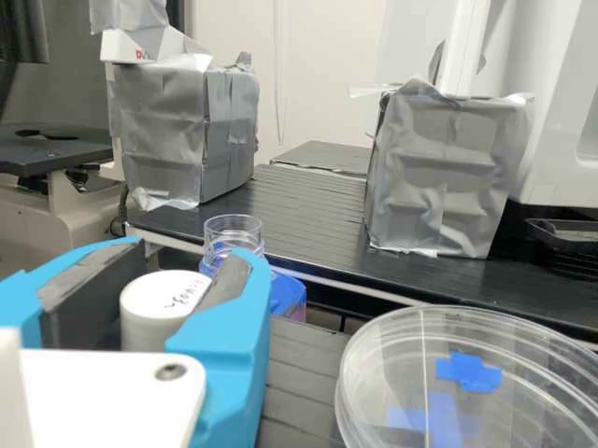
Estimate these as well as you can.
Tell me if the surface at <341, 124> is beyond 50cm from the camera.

yep

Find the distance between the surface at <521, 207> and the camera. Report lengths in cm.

About 30.8cm from the camera.

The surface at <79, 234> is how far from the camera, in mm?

The camera is 407mm from the surface at <79, 234>.

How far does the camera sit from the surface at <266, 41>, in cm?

Roughly 106.1cm.

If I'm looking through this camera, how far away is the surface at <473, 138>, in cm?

About 27.6cm from the camera.

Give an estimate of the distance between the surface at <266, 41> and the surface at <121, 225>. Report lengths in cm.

About 79.0cm apart.

